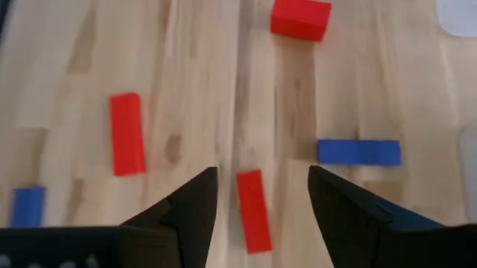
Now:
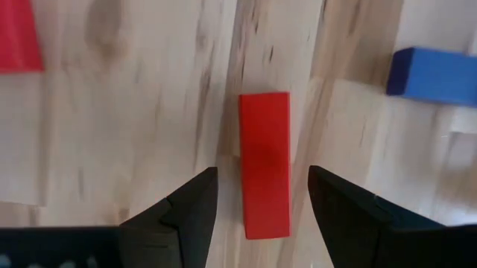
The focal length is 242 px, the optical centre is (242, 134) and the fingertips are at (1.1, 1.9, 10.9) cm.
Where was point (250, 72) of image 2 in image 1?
[242, 161]
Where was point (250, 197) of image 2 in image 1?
[246, 228]
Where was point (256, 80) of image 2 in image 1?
[245, 165]
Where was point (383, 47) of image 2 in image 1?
[310, 140]
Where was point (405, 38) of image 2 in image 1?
[320, 135]
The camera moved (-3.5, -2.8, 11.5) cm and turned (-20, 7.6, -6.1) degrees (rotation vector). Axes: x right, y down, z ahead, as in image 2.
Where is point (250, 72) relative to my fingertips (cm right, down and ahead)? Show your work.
Match in image 1: (242, 161)
Lens distortion: small
Corrected for the turn = (242, 161) rotated by (20, -7.6, 6.1) degrees = (211, 73)
Disparity in x = 211 - 250 = -39 px
Pixels from centre = 211 - 242 = -31 px
Depth = (focal length * move right - pixels from centre * move ahead) / disparity = (242 * (-3.5) - (-31) * 11.5) / (-39) = (-847 - (-356.5)) / (-39) = -490.5 / (-39) = 12.6 cm
Right of the camera = (x - centre x) * depth / focal length = (250 - 242) * 12.6 / 242 = 0.4 cm
Down from the camera = (y - centre y) * depth / focal length = (72 - 134) * 12.6 / 242 = -3.2 cm
Offset = (right, down, depth) - fingertips = (0.4, -3.2, 12.6) - (1.1, 1.9, 10.9) = (-0.7, -5.1, 1.7) cm
Between the fingers? no
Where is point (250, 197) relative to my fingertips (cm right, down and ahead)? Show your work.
Match in image 1: (246, 228)
Lens distortion: small
Corrected for the turn = (246, 228) rotated by (20, -7.6, 6.1) degrees = (209, 138)
Disparity in y = 138 - 197 = -59 px
Pixels from centre = 138 - 134 = 4 px
Depth = (focal length * move down - pixels from centre * move ahead) / disparity = (242 * (-2.8) - 4 * 11.5) / (-59) = (-677.6 - 46) / (-59) = -723.6 / (-59) = 12.3 cm
Right of the camera = (x - centre x) * depth / focal length = (250 - 242) * 12.3 / 242 = 0.4 cm
Down from the camera = (y - centre y) * depth / focal length = (197 - 134) * 12.3 / 242 = 3.2 cm
Offset = (right, down, depth) - fingertips = (0.4, 3.2, 12.3) - (1.1, 1.9, 10.9) = (-0.7, 1.3, 1.4) cm
Between the fingers? maybe
